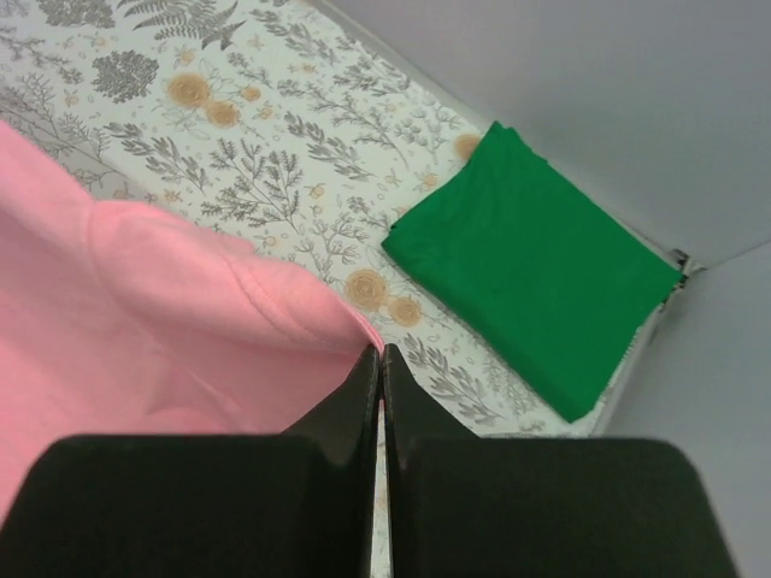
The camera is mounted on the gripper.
Measured across, the green t-shirt @ (x=507, y=243) comes to 9 in.
